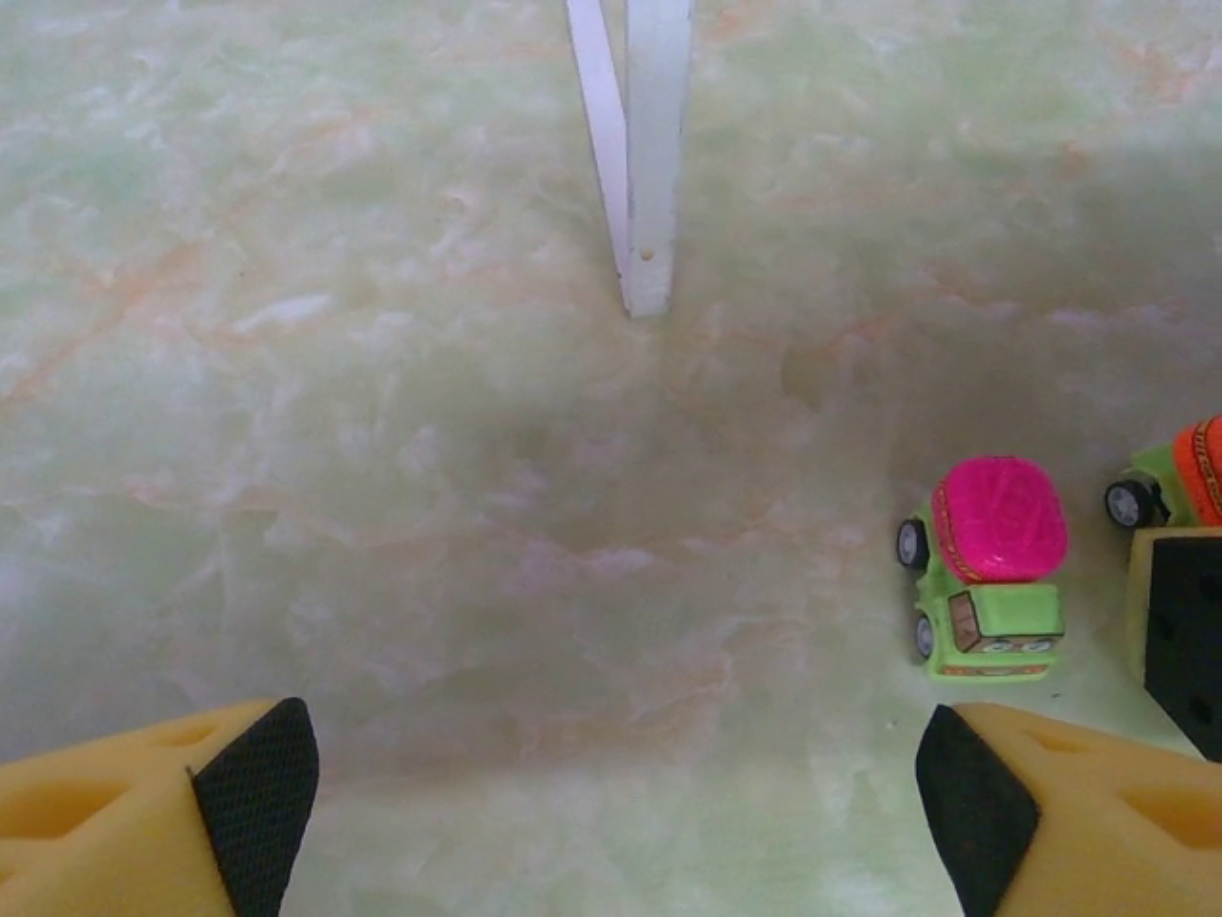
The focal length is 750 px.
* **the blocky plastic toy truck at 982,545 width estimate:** 0.034m
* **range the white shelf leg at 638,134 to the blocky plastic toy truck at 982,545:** 0.116m
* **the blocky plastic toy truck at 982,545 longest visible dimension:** 0.053m
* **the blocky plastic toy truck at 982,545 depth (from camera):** 0.168m
